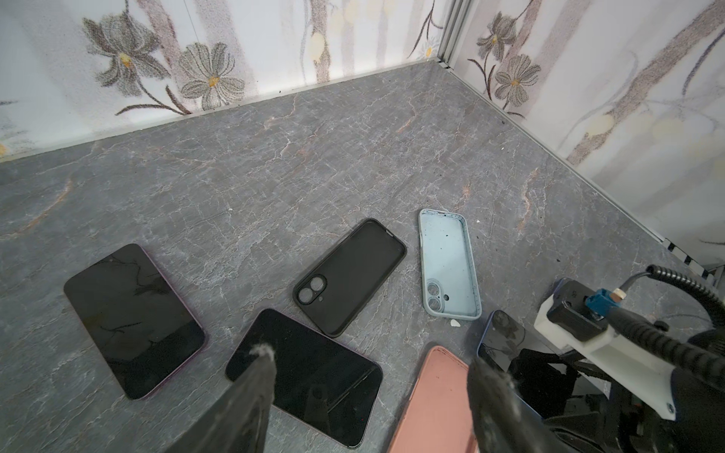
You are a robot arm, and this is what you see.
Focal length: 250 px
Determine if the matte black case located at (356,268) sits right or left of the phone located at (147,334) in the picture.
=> right
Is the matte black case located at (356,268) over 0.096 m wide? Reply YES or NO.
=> NO
